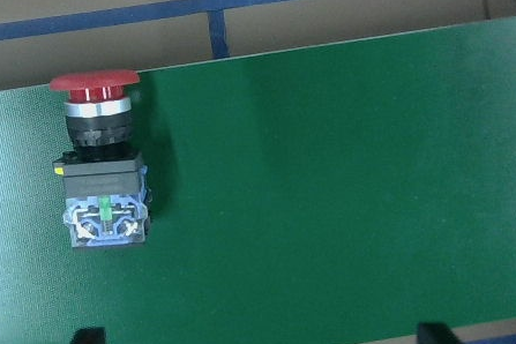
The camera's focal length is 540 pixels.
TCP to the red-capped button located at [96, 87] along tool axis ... 0.081m
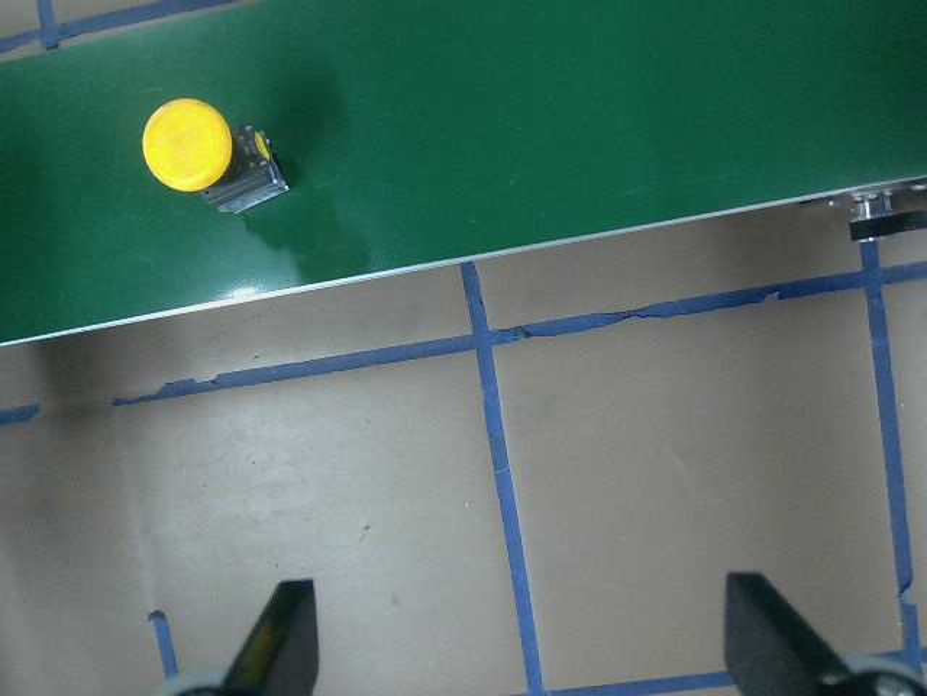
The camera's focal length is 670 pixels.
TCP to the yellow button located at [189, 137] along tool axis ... 0.144m
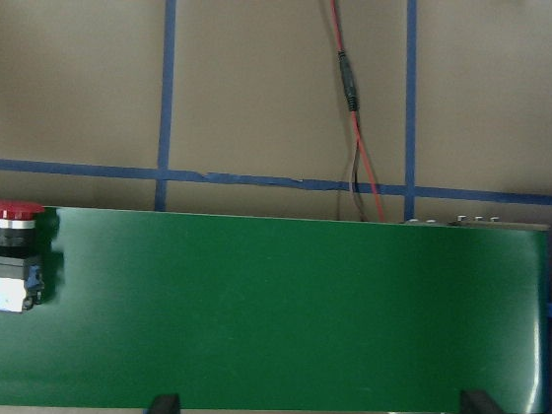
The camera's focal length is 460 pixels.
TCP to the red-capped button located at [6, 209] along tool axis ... 0.178m
